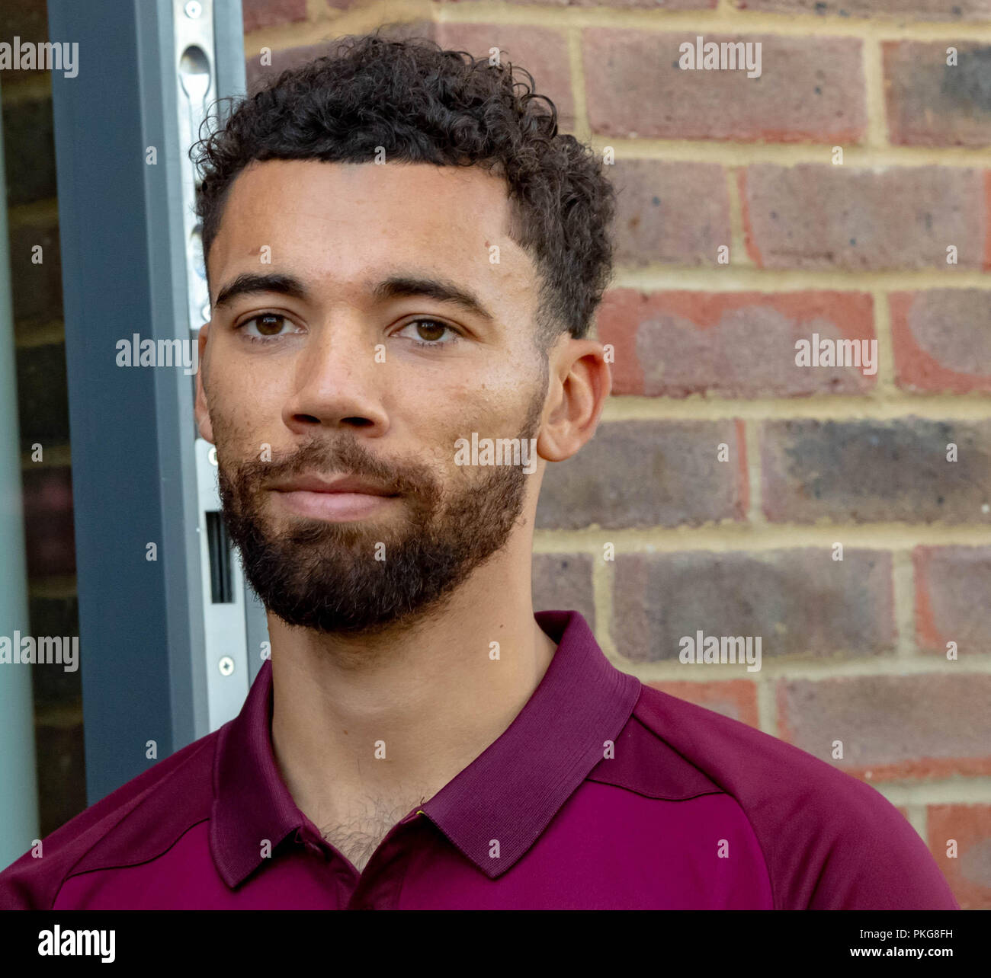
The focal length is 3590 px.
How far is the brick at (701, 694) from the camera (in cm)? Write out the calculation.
Edge pixels: (649, 681), (759, 724)
True span ~ 7.1 cm
Span in the image = sqrt((759 - 649)**2 + (724 - 681)**2) = 118 px
Depth = focal length * true span / span in the image = 3590 * 7.1 / 118 = 216.0 cm
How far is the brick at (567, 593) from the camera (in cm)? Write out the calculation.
Edge pixels: (590, 556), (590, 626)
True span ~ 4.3 cm
Span in the image = 626 - 556 = 70 px
Depth = focal length * true span / span in the image = 3590 * 4.3 / 70 = 220.5 cm
